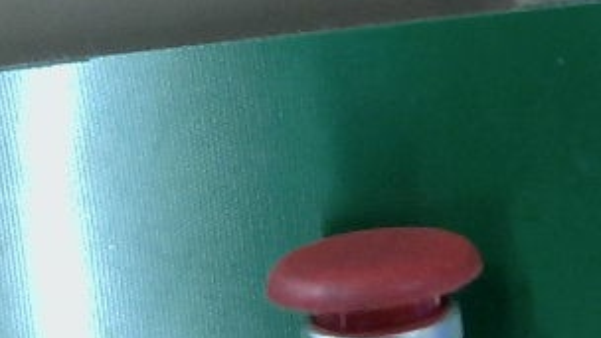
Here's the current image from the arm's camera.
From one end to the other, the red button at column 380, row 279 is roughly 4.2 cm.
